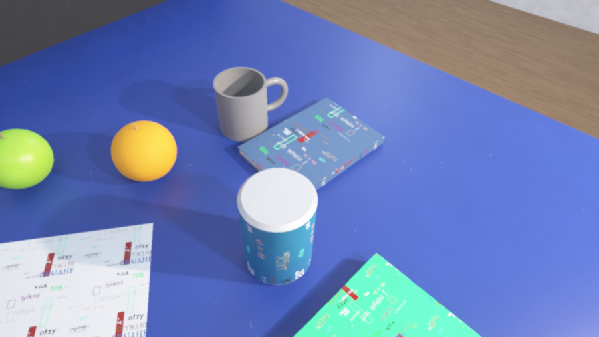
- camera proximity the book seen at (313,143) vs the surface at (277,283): The surface at (277,283)
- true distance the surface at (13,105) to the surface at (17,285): 32.3 centimetres
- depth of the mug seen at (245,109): 51.8 centimetres
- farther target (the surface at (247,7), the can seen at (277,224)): The surface at (247,7)
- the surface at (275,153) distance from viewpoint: 52.9 centimetres
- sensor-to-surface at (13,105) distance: 59.6 centimetres
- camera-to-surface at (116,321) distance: 38.4 centimetres
